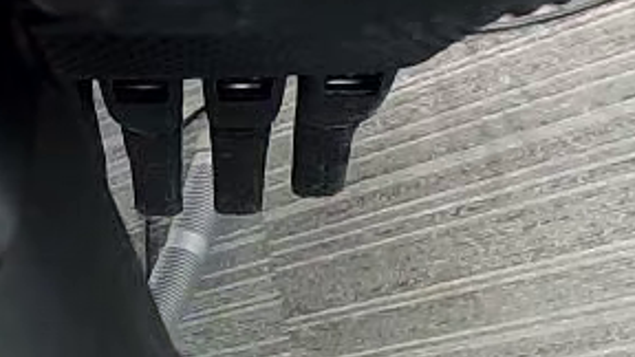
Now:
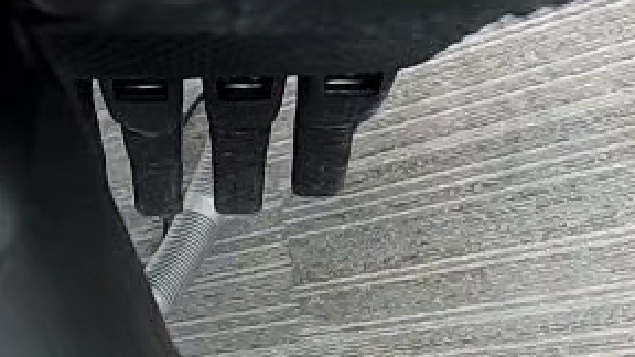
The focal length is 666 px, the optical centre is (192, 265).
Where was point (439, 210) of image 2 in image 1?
[426, 236]
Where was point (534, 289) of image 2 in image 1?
[528, 311]
